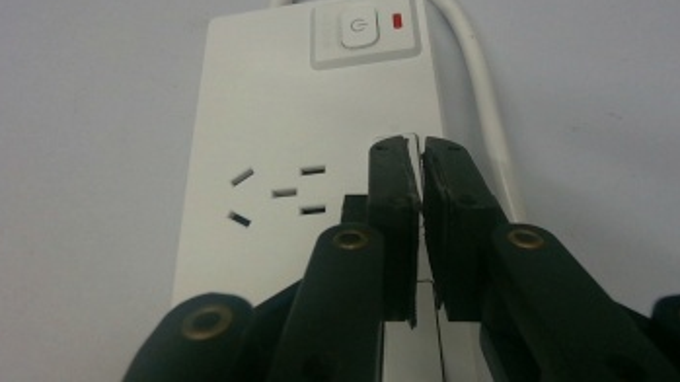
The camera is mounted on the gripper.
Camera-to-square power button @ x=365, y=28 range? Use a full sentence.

The z-distance from the camera to the square power button @ x=365, y=28 is 0.148 m.

